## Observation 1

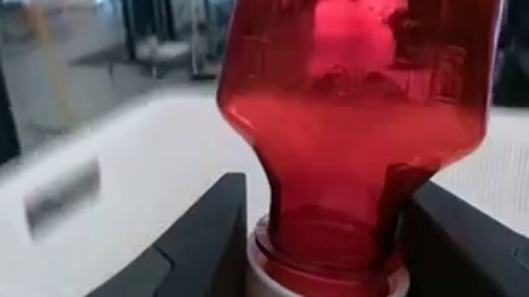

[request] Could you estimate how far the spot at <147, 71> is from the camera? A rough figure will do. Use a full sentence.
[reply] The range from the camera to the spot at <147, 71> is 379 centimeters.
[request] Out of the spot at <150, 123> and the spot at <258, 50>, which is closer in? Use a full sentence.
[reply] Comparing how far the spot at <150, 123> and the spot at <258, 50> are from the camera, the nearer is the spot at <258, 50>.
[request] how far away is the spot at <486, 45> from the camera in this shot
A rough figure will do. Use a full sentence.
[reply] The spot at <486, 45> sits 8 centimeters from the camera.
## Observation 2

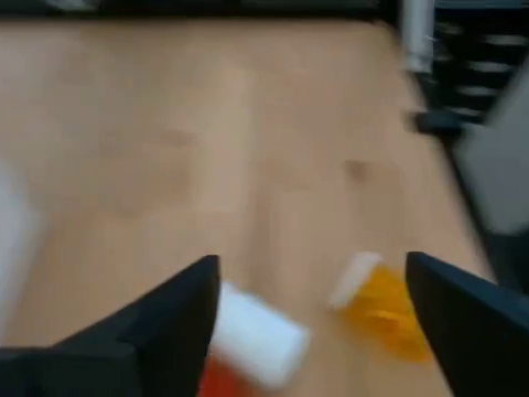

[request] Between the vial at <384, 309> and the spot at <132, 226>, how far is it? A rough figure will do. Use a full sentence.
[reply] The spot at <132, 226> and the vial at <384, 309> sit about 22 centimeters from each other.
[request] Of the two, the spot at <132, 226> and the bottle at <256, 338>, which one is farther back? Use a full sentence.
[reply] Given the spot at <132, 226> and the bottle at <256, 338>, the farther one from the lens is the spot at <132, 226>.
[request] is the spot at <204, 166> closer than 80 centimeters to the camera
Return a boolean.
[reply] true
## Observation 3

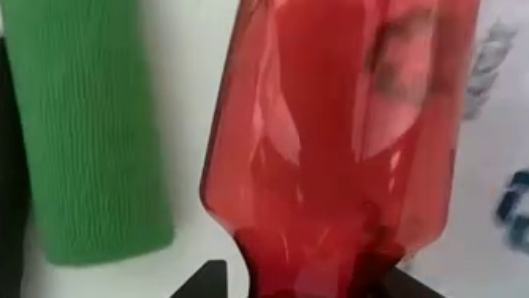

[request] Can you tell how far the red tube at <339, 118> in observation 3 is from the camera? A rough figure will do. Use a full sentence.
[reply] Measured from the camera, the red tube at <339, 118> in observation 3 is 8 centimeters away.
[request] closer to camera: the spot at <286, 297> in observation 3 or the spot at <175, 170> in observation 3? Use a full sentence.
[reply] Of the spot at <175, 170> in observation 3 and the spot at <286, 297> in observation 3, the one nearer the lens is the spot at <286, 297> in observation 3.
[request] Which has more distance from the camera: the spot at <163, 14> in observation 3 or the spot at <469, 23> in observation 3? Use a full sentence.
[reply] Measured from the camera, the farther of the spot at <469, 23> in observation 3 and the spot at <163, 14> in observation 3 is the spot at <163, 14> in observation 3.
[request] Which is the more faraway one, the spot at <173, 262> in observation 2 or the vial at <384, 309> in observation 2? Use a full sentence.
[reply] Of the spot at <173, 262> in observation 2 and the vial at <384, 309> in observation 2, the more remote from the camera is the spot at <173, 262> in observation 2.
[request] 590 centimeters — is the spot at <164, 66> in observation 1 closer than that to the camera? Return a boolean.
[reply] true
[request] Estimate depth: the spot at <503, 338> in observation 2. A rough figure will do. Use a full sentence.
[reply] The spot at <503, 338> in observation 2 is at a depth of 7 centimeters.
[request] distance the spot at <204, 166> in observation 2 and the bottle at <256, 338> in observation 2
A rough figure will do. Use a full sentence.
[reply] The distance from the spot at <204, 166> in observation 2 to the bottle at <256, 338> in observation 2 is 19 centimeters.
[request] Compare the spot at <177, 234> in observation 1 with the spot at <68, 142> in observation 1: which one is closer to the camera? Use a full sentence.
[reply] Checking the spot at <177, 234> in observation 1 against the spot at <68, 142> in observation 1, the one with less depth is the spot at <177, 234> in observation 1.
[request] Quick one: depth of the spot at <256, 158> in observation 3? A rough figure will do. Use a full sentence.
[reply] The distance from the camera to the spot at <256, 158> in observation 3 comes out to 8 centimeters.
